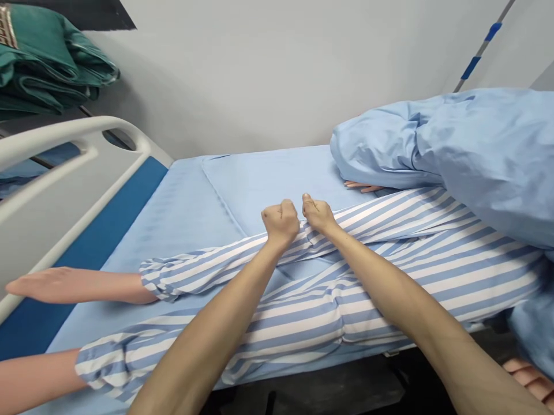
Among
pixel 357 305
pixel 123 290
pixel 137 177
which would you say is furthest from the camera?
pixel 137 177

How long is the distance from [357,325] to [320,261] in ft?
0.582

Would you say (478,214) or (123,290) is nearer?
(478,214)

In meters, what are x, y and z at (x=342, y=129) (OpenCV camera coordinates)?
(0.195, -0.302, 0.501)

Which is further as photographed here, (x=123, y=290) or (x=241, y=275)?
(x=123, y=290)

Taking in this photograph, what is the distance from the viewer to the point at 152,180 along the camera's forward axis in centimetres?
77.8

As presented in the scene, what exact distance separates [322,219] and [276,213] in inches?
3.62

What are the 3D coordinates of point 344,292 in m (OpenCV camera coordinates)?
(0.117, 0.195, 0.292)

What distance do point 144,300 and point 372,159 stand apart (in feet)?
2.111

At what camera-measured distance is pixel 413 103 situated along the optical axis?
389 millimetres

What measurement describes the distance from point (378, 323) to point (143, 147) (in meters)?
0.955

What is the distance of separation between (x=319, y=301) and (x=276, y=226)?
18.2 cm

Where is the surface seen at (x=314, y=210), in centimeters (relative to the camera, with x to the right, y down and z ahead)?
(7.3, 0.8, 33.9)

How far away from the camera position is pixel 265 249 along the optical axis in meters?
0.286

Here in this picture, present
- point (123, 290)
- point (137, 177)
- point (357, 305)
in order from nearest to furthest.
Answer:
1. point (357, 305)
2. point (123, 290)
3. point (137, 177)

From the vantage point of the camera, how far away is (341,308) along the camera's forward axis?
271 millimetres

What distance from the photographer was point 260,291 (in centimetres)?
26.1

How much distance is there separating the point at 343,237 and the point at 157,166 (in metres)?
0.805

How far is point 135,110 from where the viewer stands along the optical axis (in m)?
1.097

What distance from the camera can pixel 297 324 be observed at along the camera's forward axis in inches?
10.62

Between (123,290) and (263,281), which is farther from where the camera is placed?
(123,290)

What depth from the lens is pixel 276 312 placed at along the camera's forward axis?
0.295 meters

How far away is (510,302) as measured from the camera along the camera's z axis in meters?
0.208
